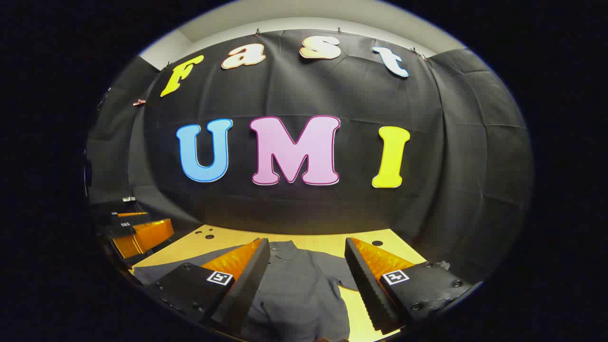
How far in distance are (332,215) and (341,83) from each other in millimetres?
729

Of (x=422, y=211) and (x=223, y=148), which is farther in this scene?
(x=422, y=211)

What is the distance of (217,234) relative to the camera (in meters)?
0.66

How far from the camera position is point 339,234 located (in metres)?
0.78

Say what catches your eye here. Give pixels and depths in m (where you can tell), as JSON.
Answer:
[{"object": "sleeve", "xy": [156, 273]}, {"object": "shirt", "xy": [299, 285], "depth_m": 0.363}]

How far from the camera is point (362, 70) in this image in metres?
0.56

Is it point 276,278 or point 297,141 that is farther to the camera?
point 297,141

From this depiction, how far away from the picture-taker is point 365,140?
642mm

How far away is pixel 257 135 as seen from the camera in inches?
24.41

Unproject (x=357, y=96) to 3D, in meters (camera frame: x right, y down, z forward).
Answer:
(0.244, -0.413, 0.596)

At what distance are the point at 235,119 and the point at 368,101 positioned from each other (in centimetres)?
62.0

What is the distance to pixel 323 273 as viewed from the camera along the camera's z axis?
0.43 m

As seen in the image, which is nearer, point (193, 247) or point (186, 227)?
point (193, 247)

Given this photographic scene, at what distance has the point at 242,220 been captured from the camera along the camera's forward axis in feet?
2.36

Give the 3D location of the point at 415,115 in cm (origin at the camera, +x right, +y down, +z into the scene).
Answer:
(61.0, -36.9, 61.8)

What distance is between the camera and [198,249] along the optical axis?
19.26 inches

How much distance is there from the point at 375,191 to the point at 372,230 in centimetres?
28.2

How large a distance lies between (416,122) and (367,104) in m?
0.32
